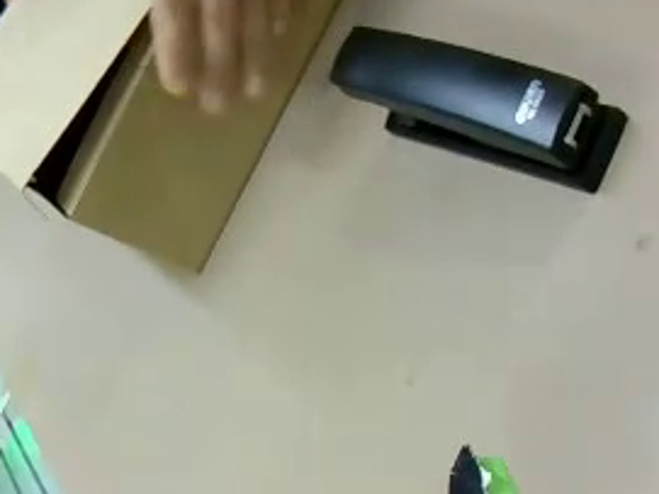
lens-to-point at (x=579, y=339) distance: 11.9 inches
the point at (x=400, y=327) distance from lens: 14.4 inches
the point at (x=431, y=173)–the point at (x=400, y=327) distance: 2.7 inches
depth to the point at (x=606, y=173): 12.5 inches
